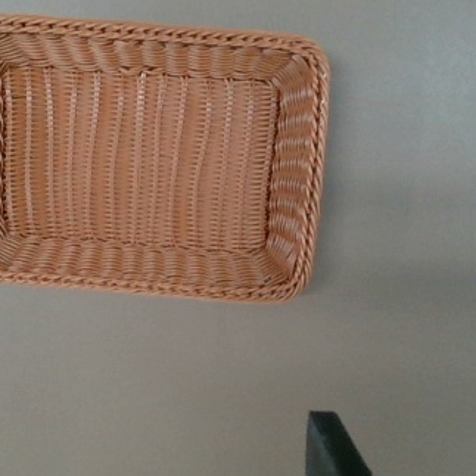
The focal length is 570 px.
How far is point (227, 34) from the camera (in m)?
0.506
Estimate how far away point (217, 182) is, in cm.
58.4
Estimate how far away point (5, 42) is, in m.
0.530
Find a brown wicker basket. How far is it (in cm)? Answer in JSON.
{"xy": [130, 156], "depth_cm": 58.2}
